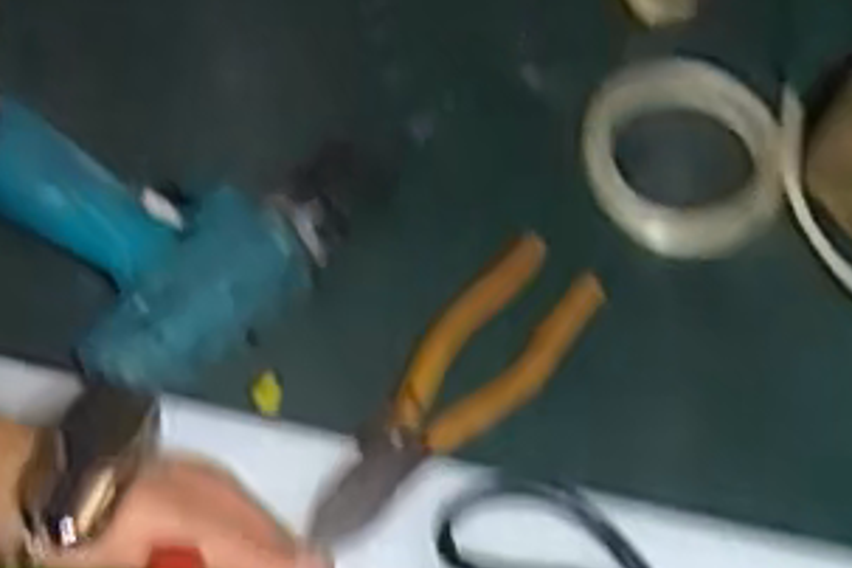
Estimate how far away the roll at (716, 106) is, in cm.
79.2
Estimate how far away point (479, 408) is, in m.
0.741
